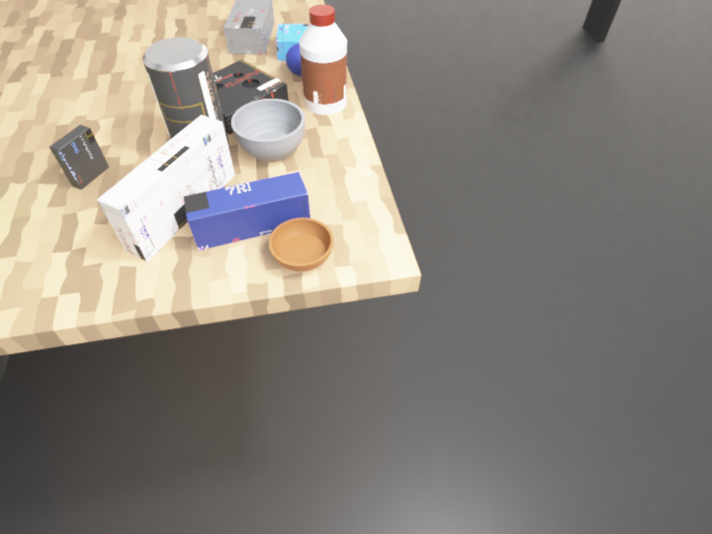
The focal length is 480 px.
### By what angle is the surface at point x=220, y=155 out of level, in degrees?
Approximately 90°

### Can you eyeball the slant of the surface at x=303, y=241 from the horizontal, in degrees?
Approximately 0°

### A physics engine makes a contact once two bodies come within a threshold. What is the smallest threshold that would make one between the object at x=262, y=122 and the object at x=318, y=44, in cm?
Approximately 5.0 cm

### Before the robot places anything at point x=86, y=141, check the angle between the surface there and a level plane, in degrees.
Approximately 90°

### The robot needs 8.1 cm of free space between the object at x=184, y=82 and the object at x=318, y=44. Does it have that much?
Yes

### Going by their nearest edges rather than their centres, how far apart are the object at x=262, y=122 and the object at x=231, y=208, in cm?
Approximately 5.9 cm

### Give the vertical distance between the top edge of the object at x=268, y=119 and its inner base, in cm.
Approximately 3.6 cm

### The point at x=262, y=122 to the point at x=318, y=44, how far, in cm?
Approximately 11.4 cm

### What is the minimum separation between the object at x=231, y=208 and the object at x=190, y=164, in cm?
Approximately 1.0 cm

